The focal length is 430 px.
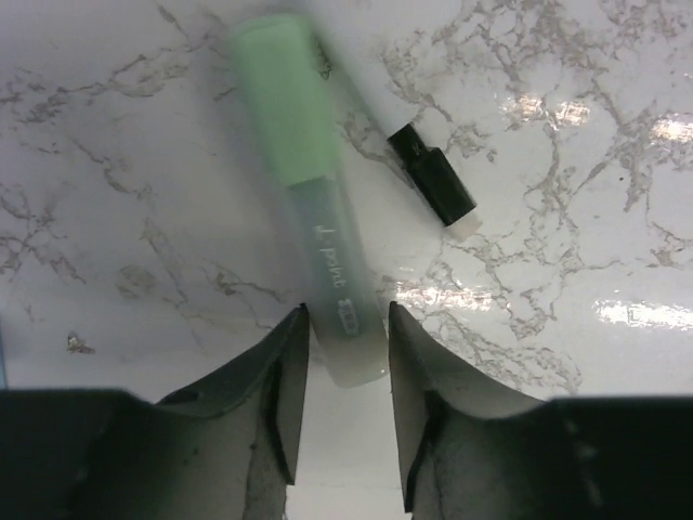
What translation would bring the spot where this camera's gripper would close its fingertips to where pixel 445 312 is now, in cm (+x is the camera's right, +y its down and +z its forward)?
(3.6, 0.0, 0.7)

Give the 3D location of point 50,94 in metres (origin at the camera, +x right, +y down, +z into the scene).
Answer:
(-0.090, -0.050, 0.126)

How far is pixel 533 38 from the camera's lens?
0.435ft

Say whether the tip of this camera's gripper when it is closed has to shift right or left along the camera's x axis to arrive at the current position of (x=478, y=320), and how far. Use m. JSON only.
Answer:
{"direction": "right", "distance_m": 0.049}

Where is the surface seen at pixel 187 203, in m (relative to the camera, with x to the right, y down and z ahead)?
(-0.054, -0.019, 0.138)

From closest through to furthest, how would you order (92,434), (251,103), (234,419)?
(92,434), (234,419), (251,103)

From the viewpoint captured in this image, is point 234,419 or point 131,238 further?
point 131,238

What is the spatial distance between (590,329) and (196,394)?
0.15 metres

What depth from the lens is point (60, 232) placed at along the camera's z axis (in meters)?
0.14

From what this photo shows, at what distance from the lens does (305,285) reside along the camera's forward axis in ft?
0.49

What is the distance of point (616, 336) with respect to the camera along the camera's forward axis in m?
0.17

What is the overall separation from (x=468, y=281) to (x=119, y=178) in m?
0.12

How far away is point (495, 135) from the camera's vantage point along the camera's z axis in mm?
140

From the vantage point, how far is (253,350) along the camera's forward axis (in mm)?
103

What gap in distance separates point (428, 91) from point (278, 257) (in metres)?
0.07

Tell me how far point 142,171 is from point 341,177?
0.208 feet

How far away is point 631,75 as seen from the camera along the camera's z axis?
13.8 cm

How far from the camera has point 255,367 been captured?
3.59 inches

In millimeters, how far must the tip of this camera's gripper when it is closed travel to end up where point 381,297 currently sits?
14

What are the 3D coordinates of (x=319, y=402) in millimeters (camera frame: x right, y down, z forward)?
(-13, 54, 163)

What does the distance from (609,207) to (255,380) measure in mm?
137

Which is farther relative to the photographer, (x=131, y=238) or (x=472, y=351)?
(x=472, y=351)

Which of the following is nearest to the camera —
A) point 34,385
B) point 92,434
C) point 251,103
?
point 92,434

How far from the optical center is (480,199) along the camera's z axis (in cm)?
14.6

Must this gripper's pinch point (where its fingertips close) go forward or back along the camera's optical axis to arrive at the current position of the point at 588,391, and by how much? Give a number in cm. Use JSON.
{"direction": "forward", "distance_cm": 2.3}

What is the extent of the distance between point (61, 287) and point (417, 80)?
136 millimetres
